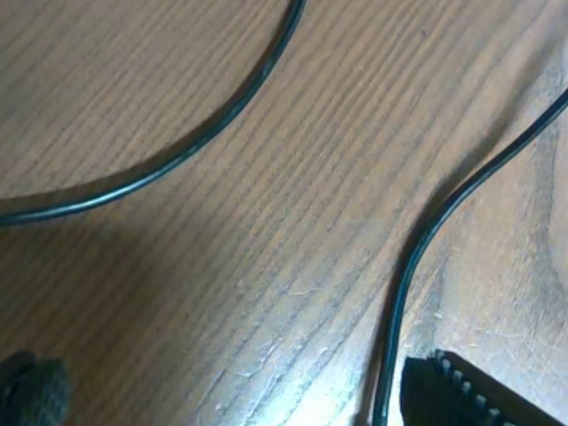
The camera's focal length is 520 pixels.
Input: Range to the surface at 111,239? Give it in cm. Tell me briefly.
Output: About 16.0 cm.
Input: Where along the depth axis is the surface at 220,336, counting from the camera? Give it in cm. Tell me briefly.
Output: Looks like 16.4 cm.
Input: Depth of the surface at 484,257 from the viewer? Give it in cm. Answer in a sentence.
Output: That's 19.7 cm.
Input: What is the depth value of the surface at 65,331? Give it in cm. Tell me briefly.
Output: 15.1 cm.
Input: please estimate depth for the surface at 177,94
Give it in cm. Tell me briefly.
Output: Around 17.7 cm.
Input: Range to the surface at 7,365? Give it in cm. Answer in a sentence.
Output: The surface at 7,365 sits about 8.4 cm away.
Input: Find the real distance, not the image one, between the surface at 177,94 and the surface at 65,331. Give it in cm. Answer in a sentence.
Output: I'd say 8.7 cm.
